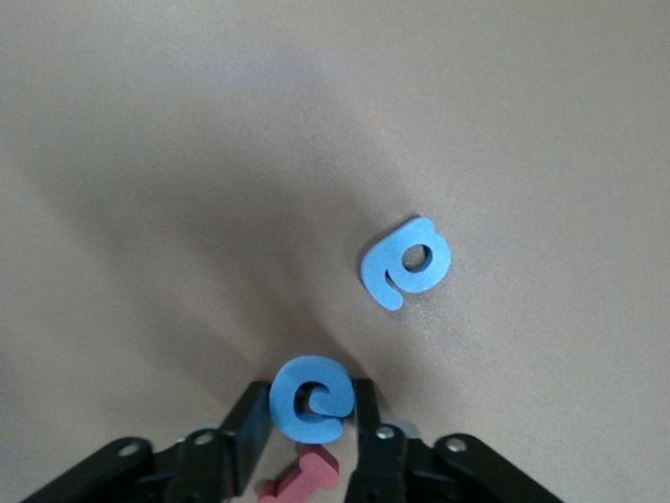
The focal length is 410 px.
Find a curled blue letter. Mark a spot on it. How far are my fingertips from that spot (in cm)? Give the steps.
Where the fingertips would meet: at (310, 400), depth: about 16.4 cm
Curled blue letter: at (311, 400), depth: about 14.9 cm
Ahead = object depth - fingertip depth = 14.9 - 16.4 = -1.5 cm
Right of the fingertips: about 0.1 cm
Down from the fingertips: about -0.6 cm
Total distance = sqrt(ahead^2 + right^2 + down^2) = sqrt((-1.5)^2 + 0.1^2 + (-0.6)^2) = 1.6 cm
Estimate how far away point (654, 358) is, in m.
0.158
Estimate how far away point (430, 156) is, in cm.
14.8
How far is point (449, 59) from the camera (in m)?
0.145
